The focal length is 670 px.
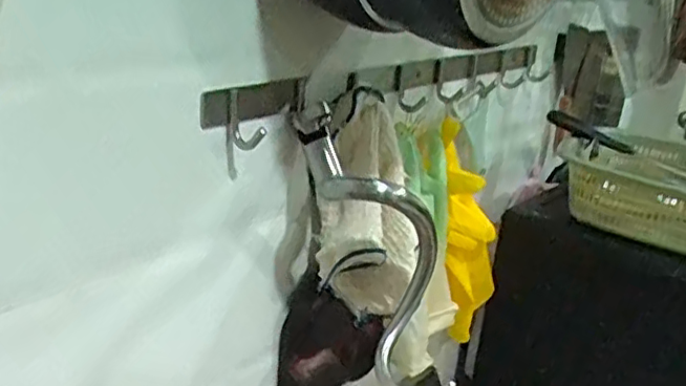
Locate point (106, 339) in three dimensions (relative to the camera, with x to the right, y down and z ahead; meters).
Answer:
(-0.186, 0.115, 0.529)

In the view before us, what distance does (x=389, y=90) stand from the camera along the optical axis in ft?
2.297

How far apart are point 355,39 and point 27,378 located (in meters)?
0.384

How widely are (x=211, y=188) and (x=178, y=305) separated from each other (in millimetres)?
107

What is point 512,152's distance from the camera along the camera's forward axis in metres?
1.047

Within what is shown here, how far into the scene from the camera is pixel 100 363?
1.749 ft

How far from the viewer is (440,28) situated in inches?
18.98

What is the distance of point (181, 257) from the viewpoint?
1.841 feet

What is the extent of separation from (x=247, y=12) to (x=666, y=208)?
0.585 meters

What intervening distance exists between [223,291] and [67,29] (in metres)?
0.279

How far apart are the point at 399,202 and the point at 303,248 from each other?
0.519 feet

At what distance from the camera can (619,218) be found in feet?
2.837

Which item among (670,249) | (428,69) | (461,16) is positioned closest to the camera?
(461,16)

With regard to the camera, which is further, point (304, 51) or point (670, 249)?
point (670, 249)

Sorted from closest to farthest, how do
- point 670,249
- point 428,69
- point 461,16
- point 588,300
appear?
point 461,16 < point 428,69 < point 670,249 < point 588,300

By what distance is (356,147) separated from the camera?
2.171ft

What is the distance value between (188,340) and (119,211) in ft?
0.529

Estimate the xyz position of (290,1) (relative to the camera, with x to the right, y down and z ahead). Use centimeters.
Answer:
(-4.4, -16.0, 56.5)

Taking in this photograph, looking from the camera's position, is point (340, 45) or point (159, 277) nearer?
point (159, 277)

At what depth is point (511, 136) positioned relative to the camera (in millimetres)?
1018

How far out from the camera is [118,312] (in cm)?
52.9

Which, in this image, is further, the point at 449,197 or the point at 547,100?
the point at 547,100

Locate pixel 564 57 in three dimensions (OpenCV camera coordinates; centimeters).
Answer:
(40.0, -24.5, 121.5)
